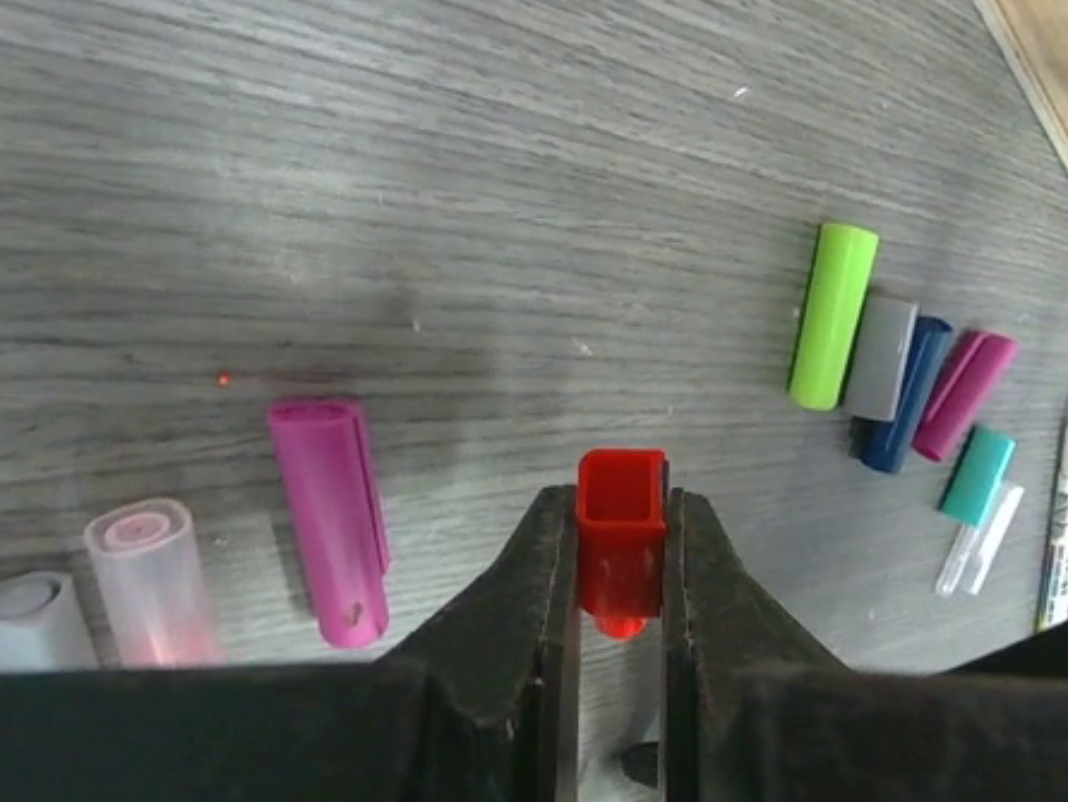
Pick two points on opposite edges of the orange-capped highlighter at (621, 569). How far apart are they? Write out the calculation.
Physical span ~ 2.7 cm
Opposite edges: (621, 450), (621, 637)
Span in the image = 637 - 450 = 187 px
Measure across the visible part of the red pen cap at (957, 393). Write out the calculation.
Physical span ~ 4.1 cm
Opposite edges: (919, 453), (996, 333)
Span in the image = sqrt((996 - 919)**2 + (453 - 333)**2) = 143 px
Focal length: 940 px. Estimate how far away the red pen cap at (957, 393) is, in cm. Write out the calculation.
Distance from the camera = focal length * physical span / span in the image = 940 * 4.1 / 143 = 27.0 cm
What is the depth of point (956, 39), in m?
0.217
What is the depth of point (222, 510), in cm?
13.4
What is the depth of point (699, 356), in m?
0.193
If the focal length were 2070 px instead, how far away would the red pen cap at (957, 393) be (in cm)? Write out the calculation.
Distance from the camera = focal length * physical span / span in the image = 2070 * 4.1 / 143 = 59.3 cm
